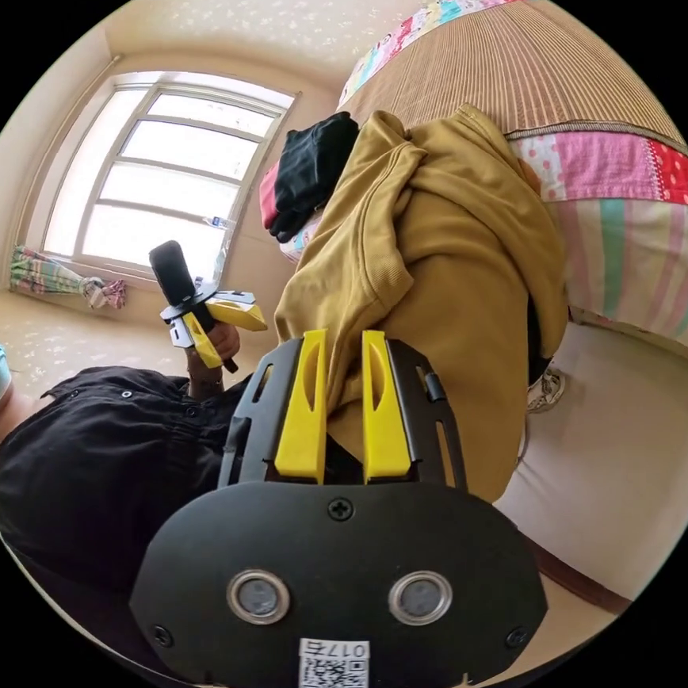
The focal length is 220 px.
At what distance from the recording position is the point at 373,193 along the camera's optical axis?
198mm

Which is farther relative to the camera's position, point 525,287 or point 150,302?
point 150,302

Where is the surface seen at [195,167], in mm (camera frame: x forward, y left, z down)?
(1172, 1163, -1384)

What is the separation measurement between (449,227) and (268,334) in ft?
5.558

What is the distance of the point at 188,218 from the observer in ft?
4.208

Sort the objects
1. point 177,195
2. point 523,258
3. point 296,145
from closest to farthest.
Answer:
point 523,258 → point 296,145 → point 177,195

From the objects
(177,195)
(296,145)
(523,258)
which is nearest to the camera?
(523,258)

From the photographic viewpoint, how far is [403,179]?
0.604 ft

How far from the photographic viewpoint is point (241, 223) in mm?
1353

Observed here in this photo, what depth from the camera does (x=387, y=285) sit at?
0.494 feet

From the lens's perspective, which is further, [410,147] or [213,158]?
[213,158]

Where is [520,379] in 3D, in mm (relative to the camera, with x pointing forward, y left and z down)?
(162, -158, 32)

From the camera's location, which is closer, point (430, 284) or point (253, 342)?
point (430, 284)

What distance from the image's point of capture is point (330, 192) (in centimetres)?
54.2

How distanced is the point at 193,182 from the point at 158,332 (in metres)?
1.185

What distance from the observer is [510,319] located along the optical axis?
6.35 inches

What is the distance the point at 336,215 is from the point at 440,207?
0.458 ft

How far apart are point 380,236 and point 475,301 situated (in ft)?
0.302

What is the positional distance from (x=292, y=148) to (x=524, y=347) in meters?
0.846

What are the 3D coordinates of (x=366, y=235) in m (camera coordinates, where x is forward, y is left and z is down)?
(0.178, -0.020, -0.093)

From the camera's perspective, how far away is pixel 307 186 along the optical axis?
52.2cm

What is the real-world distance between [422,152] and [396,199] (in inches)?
3.26

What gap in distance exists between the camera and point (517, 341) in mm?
163
